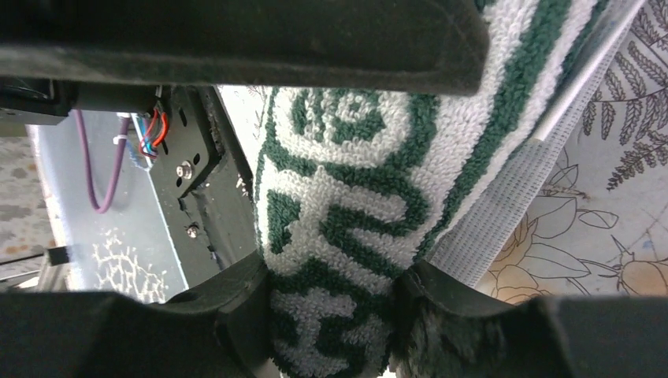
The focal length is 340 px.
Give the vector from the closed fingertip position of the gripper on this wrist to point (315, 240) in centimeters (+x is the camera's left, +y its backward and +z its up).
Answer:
(0.5, 6.3, 0.5)

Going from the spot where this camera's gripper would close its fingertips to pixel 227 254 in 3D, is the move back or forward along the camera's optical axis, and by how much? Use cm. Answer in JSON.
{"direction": "forward", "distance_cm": 10.0}

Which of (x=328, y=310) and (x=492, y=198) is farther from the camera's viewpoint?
(x=492, y=198)

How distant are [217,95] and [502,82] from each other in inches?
8.67

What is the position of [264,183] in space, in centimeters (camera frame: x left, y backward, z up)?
(1.9, -9.1, 0.3)

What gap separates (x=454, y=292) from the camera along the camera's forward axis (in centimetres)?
7.7

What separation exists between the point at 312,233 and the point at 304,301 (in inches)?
0.78

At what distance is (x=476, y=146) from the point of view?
0.247 feet

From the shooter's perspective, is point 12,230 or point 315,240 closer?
point 315,240

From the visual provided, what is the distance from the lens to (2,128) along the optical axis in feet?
5.767

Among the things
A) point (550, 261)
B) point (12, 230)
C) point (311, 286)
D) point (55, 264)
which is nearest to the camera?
point (311, 286)

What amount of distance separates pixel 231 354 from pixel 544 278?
0.112 metres

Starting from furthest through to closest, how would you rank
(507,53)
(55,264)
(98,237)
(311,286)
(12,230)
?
(12,230) → (55,264) → (98,237) → (311,286) → (507,53)

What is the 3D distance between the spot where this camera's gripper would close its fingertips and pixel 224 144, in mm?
128

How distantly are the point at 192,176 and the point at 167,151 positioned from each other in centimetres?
4.7

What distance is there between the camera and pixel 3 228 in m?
1.588

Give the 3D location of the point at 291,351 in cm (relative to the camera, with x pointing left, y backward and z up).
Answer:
(1.3, -9.7, -4.5)

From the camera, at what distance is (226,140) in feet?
0.776

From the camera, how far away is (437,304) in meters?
0.067

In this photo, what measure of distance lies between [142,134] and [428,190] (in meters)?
0.319

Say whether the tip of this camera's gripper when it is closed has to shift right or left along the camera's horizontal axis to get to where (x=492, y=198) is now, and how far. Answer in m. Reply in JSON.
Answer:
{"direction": "right", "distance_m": 0.057}

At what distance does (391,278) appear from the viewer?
9.0cm

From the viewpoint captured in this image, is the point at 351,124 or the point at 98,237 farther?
the point at 98,237

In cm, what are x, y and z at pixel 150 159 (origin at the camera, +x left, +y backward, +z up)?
(17.3, -31.4, 3.1)

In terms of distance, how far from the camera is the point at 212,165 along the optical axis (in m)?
0.245

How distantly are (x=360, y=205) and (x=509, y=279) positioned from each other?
83 mm

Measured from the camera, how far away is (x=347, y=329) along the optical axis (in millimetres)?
93
